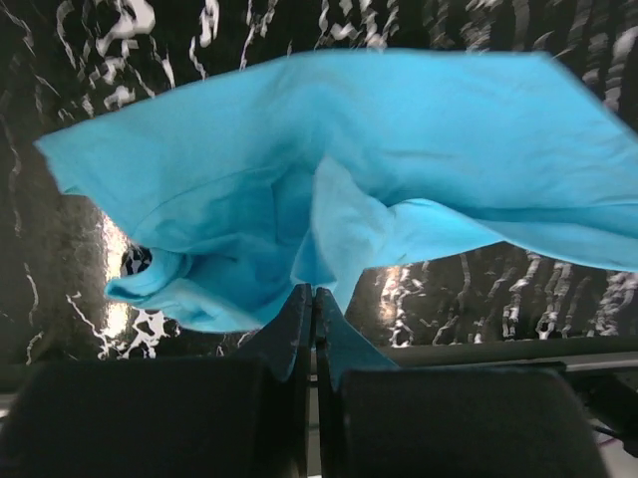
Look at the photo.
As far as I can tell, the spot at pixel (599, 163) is 39 cm from the camera.
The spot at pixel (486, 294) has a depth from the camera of 45 cm.
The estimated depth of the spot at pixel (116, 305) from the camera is 33 cm.
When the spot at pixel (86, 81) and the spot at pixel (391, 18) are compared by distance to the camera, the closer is the spot at pixel (86, 81).
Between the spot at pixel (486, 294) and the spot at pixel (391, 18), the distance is 31 cm.
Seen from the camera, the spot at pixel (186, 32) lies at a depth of 29 cm.
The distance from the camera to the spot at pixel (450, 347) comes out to 46 cm.
